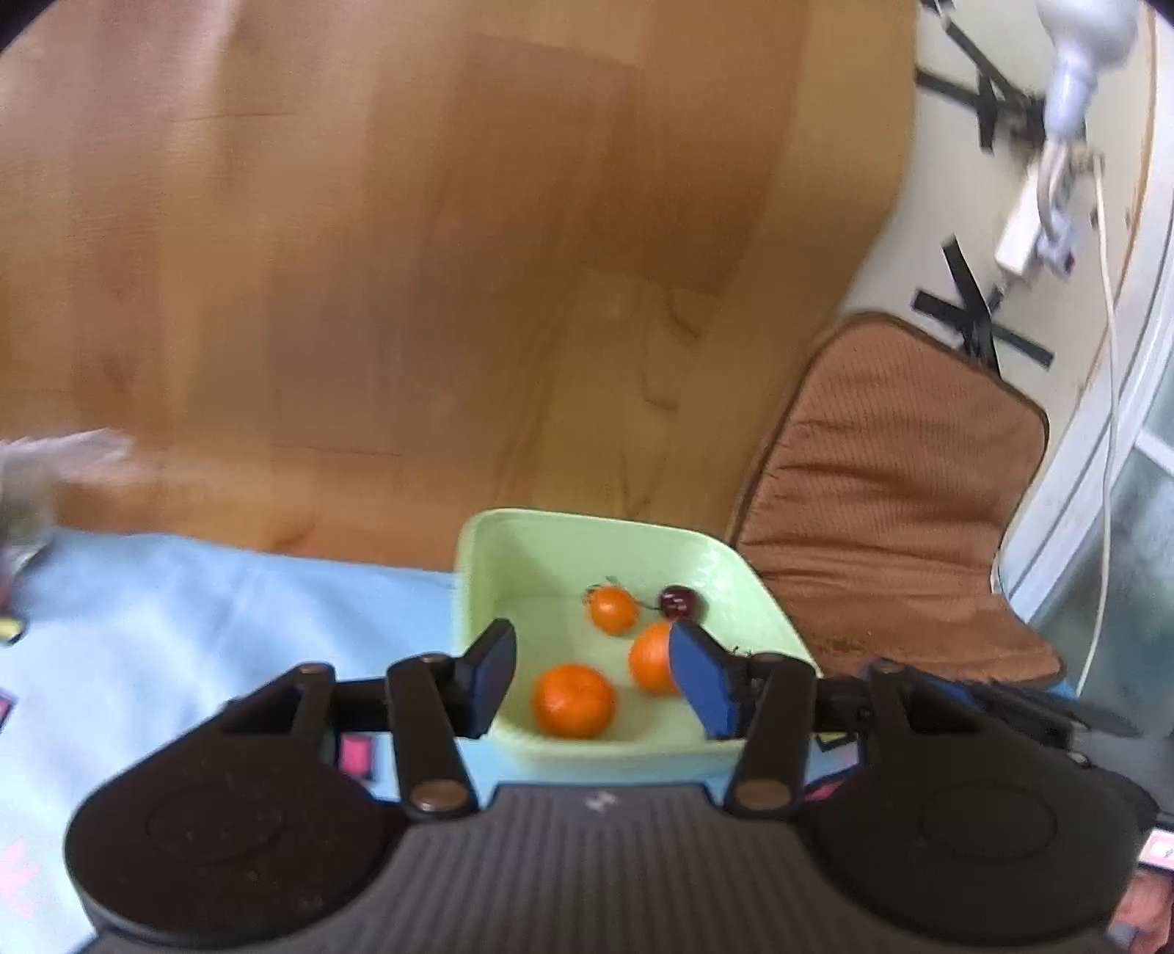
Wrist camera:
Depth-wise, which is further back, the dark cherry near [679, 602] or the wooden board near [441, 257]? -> The dark cherry.
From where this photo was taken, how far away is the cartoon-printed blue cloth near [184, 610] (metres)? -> About 0.228 m.
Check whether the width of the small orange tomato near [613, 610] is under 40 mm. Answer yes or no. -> Yes.
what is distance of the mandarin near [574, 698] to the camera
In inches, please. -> About 9.0 in.
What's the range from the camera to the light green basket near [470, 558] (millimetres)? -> About 269 mm.
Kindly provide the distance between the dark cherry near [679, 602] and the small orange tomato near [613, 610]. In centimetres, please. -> About 4.8 cm.
